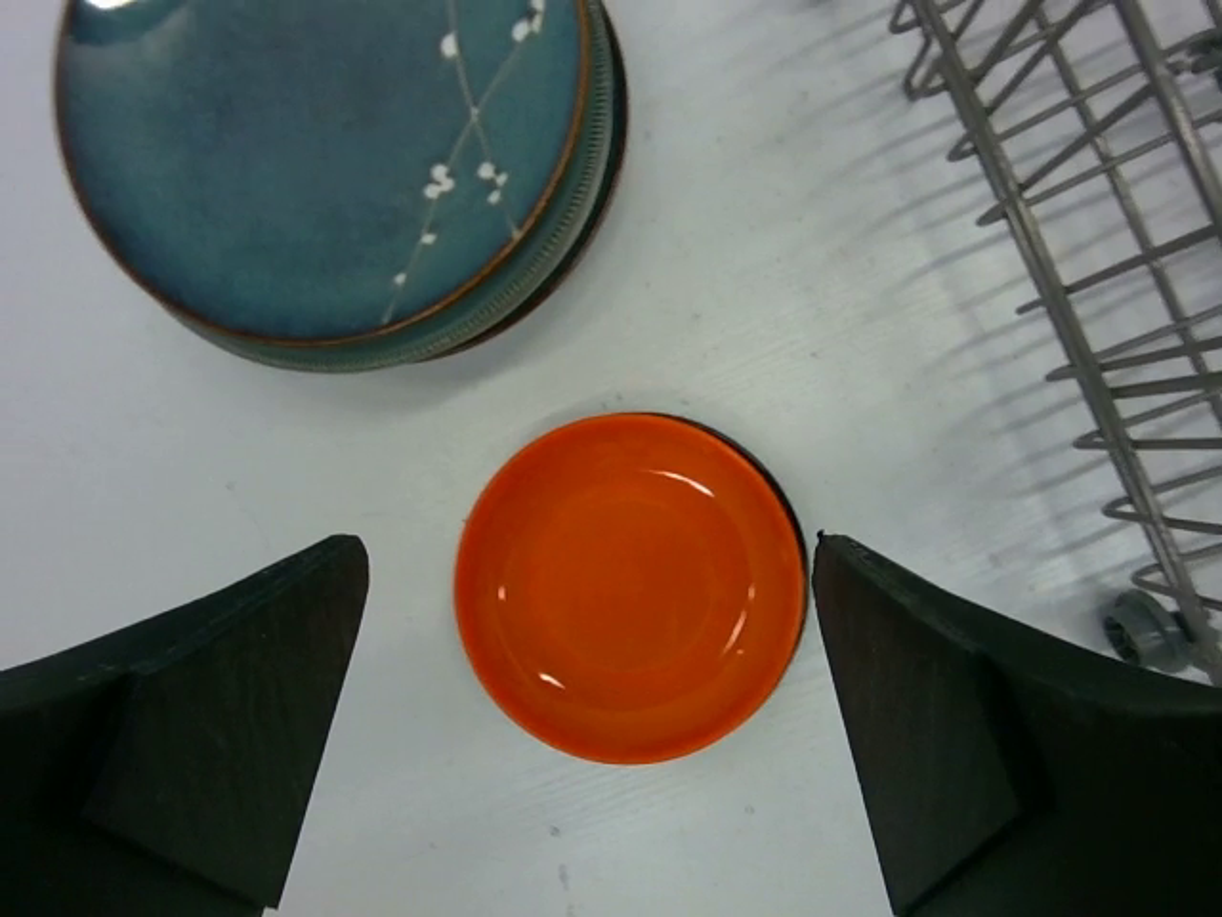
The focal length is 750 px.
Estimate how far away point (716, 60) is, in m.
0.344
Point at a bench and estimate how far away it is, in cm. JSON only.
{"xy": [917, 325], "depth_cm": 33.3}
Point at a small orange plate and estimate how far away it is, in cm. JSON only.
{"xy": [631, 589], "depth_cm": 34.1}
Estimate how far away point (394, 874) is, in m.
0.359
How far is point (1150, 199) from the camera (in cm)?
31.5
